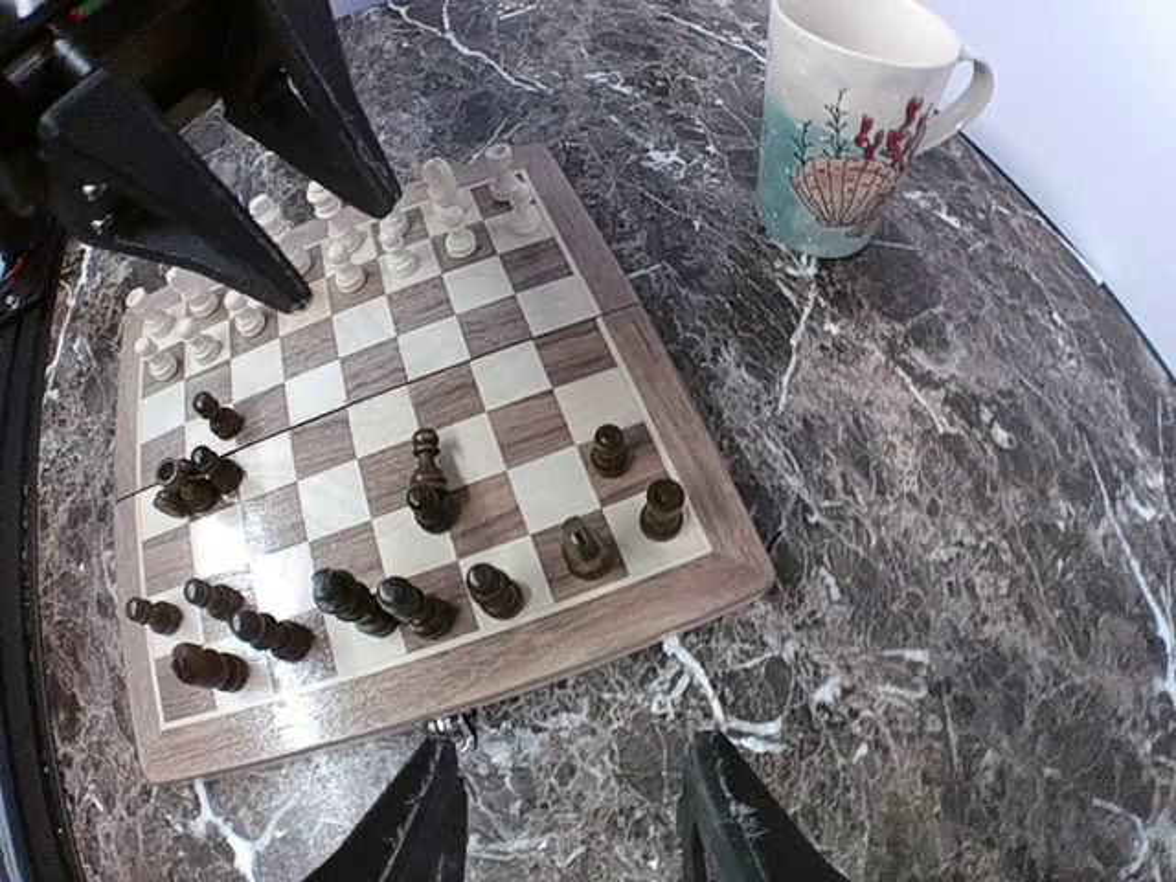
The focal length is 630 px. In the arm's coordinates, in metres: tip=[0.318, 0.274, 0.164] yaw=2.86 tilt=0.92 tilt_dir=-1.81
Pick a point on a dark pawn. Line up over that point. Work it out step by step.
Dark pawn: pixel (160, 616)
Spot straight below the gripper: (595, 751)
Offset right in the picture ≈ -0.188 m
Offset up in the picture ≈ 0.040 m
Picture right, in the arm's axes = (cos(yaw), sin(yaw)) = (cos(2.86), sin(2.86)) = (-0.961, 0.278)
Picture up, in the arm's axes = (-sin(yaw), cos(yaw)) = (-0.278, -0.961)
Move = offset right · picture right + offset up · picture up = -0.188 · (-0.961, 0.278) + 0.040 · (-0.278, -0.961) = (0.170, -0.091) m
Goal = tip + move = (0.318, 0.274) + (0.170, -0.091) = (0.488, 0.183) m
Length of the move = √(0.170² + (-0.091)²) = 0.193 m
Lined up to begin with (within 0.02 m)? 0.193 ≥ 0.02, so no
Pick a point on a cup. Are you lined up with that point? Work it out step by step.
Cup: pixel (859, 68)
Spot straight below the gripper: (595, 751)
Offset right in the picture ≈ 0.118 m
Offset up in the picture ≈ 0.238 m
Picture right, in the arm's axes = (cos(yaw), sin(yaw)) = (cos(2.86), sin(2.86)) = (-0.961, 0.278)
Picture up, in the arm's axes = (-sin(yaw), cos(yaw)) = (-0.278, -0.961)
Move = offset right · picture right + offset up · picture up = 0.118 · (-0.961, 0.278) + 0.238 · (-0.278, -0.961) = (-0.180, -0.196) m
Goal = tip + move = (0.318, 0.274) + (-0.180, -0.196) = (0.138, 0.078) m
Length of the move = √((-0.180)² + (-0.196)²) = 0.266 m
Lined up (within 0.02 m)? 0.266 ≥ 0.02, so no
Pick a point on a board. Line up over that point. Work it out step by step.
Board: pixel (511, 348)
Spot straight below the gripper: (595, 751)
Offset right in the picture ≈ -0.035 m
Offset up in the picture ≈ 0.173 m
Picture right, in the arm's axes = (cos(yaw), sin(yaw)) = (cos(2.86), sin(2.86)) = (-0.961, 0.278)
Picture up, in the arm's axes = (-sin(yaw), cos(yaw)) = (-0.278, -0.961)
Move = offset right · picture right + offset up · picture up = -0.035 · (-0.961, 0.278) + 0.173 · (-0.278, -0.961) = (-0.014, -0.176) m
Goal = tip + move = (0.318, 0.274) + (-0.014, -0.176) = (0.304, 0.098) m
Length of the move = √((-0.014)² + (-0.176)²) = 0.177 m
Lined up to begin with (within 0.02 m)? 0.177 ≥ 0.02, so no
